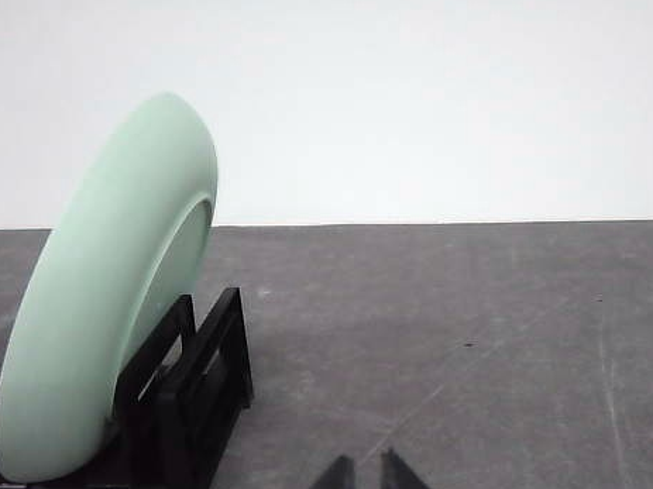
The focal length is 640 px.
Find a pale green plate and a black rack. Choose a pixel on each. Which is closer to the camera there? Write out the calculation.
Pale green plate: at (123, 251), depth ≈ 24.4 cm
Black rack: at (177, 410), depth ≈ 28.1 cm
Comparison: 24.4 < 28.1
Closer: pale green plate
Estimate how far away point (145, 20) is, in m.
0.652
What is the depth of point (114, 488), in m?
0.305
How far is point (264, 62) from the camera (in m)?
0.669
